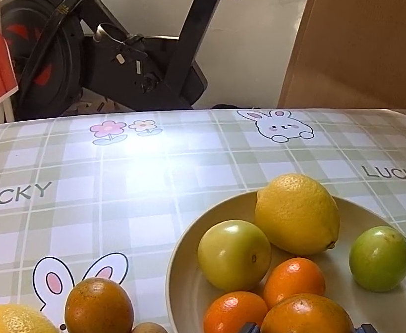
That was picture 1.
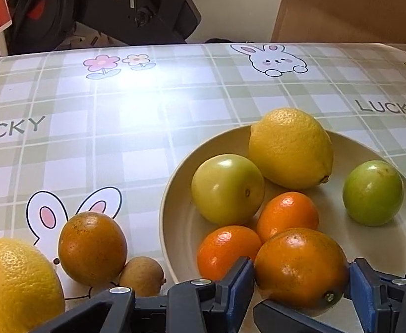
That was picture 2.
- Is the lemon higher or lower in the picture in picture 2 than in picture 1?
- higher
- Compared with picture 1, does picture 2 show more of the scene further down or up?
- down
